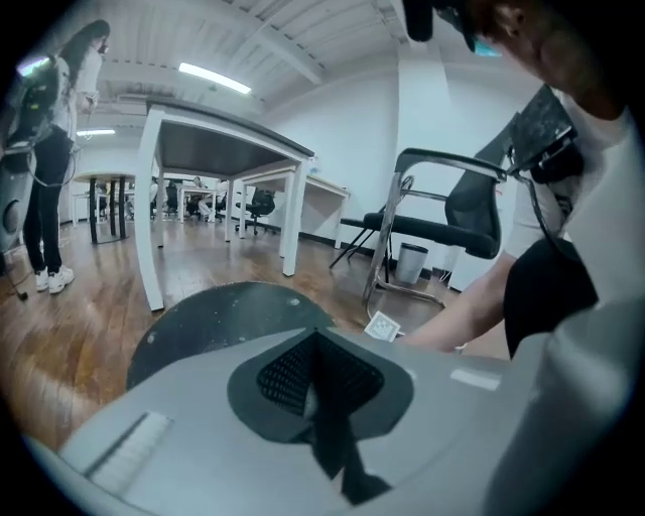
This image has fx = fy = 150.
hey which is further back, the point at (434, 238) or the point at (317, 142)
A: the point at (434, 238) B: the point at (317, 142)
B: the point at (317, 142)
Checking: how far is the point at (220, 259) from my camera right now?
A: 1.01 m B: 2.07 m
A: 1.01 m
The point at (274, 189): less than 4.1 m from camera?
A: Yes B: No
A: Yes
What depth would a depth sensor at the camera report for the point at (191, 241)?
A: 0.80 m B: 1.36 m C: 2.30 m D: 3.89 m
B: 1.36 m
